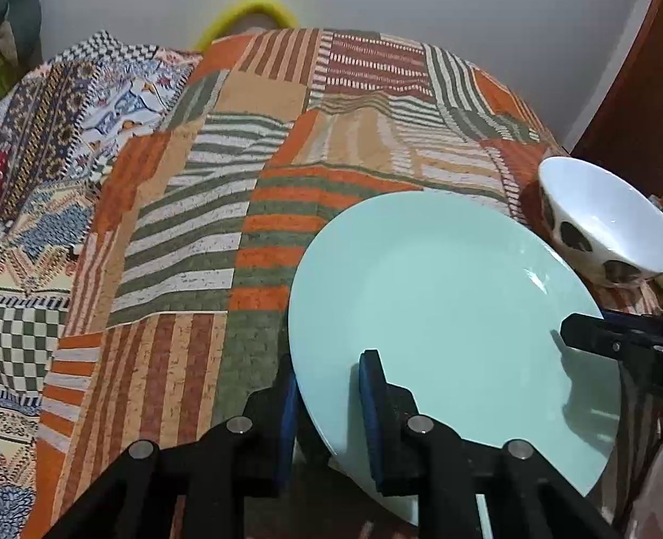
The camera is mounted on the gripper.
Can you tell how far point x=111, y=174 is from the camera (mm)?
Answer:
It's about 306 millimeters away.
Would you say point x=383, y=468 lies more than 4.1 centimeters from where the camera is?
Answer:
Yes
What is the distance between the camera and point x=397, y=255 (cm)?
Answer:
Roughly 16 centimeters.
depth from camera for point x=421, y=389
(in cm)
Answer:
That's 13 centimeters.
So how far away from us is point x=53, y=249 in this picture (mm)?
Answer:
Its depth is about 268 millimeters.
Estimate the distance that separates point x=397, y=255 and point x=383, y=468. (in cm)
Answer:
About 11 centimeters.
